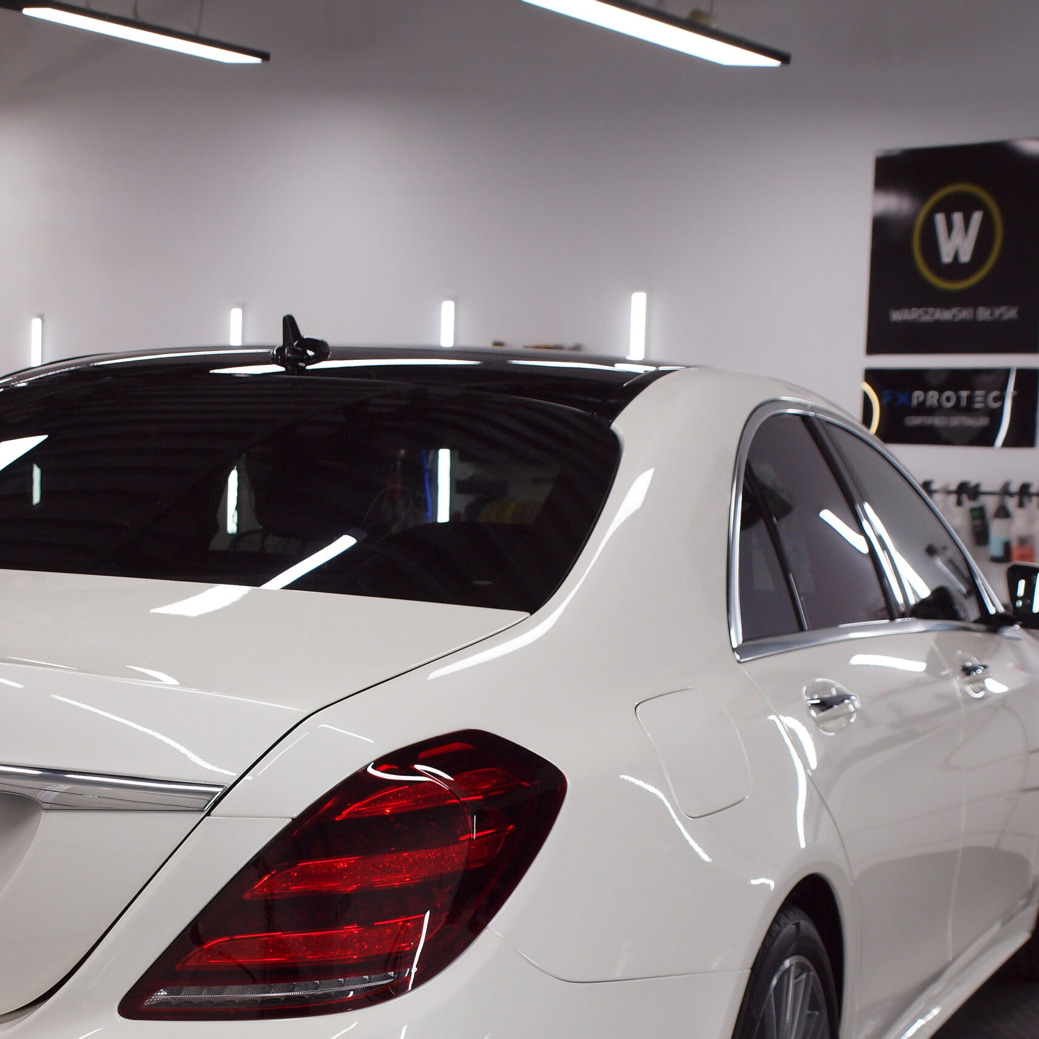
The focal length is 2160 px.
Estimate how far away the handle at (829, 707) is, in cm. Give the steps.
Endpoints: (808, 709), (859, 700)
Physical size ≈ 7.3 cm
Size in pixels = √((859 - 808)² + (709 - 700)²) = 52 px
Depth = focal length × physical size / size in pixels = 2160 × 7.3 / 52 = 303.2 cm
